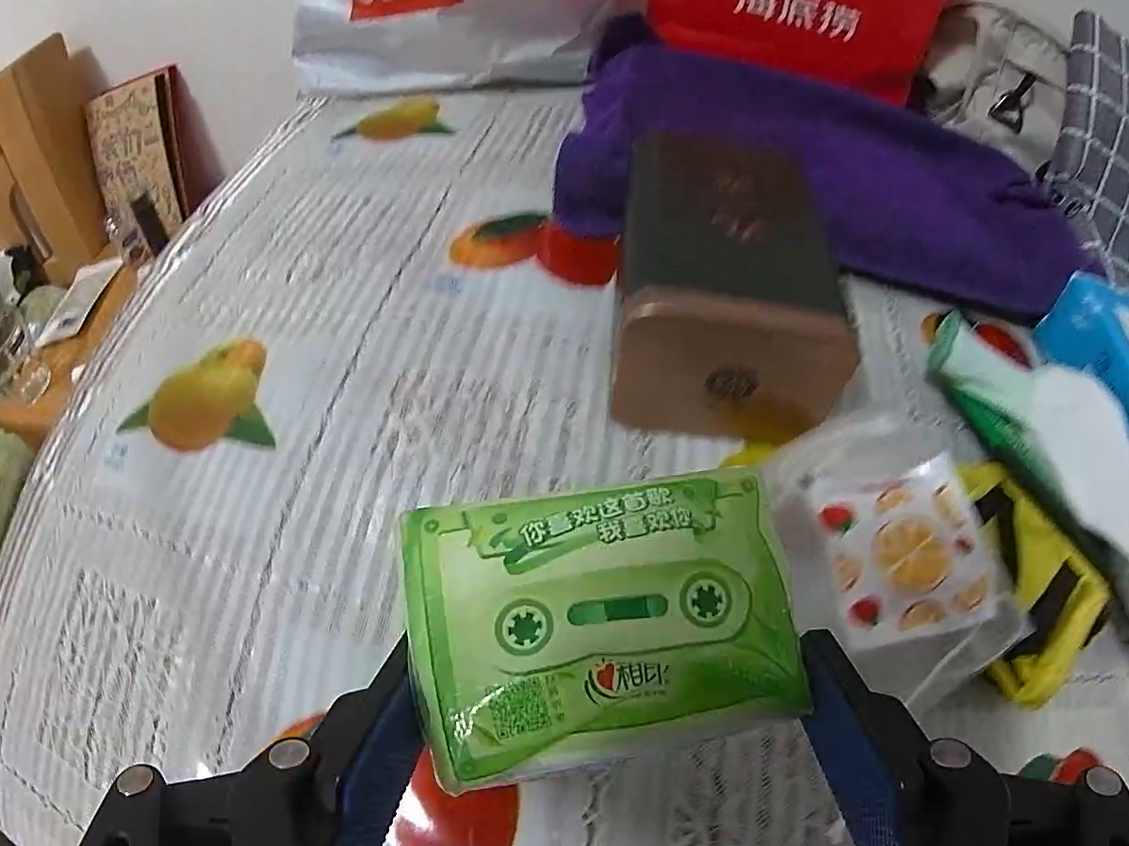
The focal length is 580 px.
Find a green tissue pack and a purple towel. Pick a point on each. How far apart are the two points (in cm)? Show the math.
Green tissue pack: at (578, 629), depth ≈ 9.2 cm
Purple towel: at (923, 208), depth ≈ 32.9 cm
Offset across the image ≈ 30.8 cm
Depth offset = 32.9 − 9.2 = 23.7 cm
Total distance = √(offset across the image² + depth offset²) = √(30.8² + 23.7²) = 38.9 cm
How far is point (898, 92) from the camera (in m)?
0.36
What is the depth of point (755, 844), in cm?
15.1
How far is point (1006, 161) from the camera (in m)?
0.35
